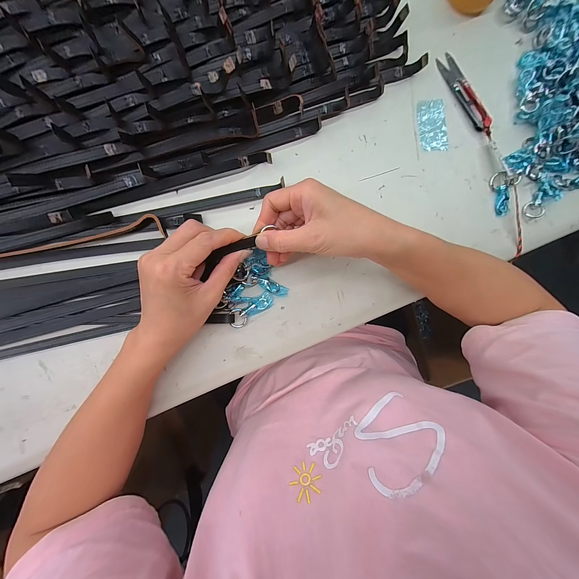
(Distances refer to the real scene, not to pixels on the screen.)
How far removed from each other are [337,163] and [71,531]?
454 mm

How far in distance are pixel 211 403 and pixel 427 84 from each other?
801 millimetres

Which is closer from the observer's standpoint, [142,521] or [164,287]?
[164,287]

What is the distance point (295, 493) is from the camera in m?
0.22

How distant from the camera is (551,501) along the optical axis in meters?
0.16

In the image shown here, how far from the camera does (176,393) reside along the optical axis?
0.29 metres

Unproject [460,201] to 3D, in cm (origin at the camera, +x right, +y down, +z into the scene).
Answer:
(22.1, -11.4, 31.6)

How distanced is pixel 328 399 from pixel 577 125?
1.474ft

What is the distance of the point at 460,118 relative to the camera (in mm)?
311

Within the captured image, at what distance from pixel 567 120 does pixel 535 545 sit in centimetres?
43.5

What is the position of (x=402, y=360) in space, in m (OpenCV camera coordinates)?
(0.187, 0.118, 0.403)

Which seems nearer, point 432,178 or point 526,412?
point 526,412

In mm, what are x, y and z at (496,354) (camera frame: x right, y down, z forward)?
(214, 67, 252)

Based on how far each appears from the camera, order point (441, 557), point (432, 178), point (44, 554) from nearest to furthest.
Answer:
point (441, 557) < point (44, 554) < point (432, 178)

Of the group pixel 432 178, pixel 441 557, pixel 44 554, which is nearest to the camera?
pixel 441 557

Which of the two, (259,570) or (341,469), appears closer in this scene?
(259,570)

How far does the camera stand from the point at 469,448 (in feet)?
0.64

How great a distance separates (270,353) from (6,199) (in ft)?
1.04

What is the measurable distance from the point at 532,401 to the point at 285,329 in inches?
9.27

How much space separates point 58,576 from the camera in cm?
19.1

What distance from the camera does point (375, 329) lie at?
0.47 metres

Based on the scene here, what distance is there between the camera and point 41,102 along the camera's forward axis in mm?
237

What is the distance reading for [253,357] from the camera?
297 mm
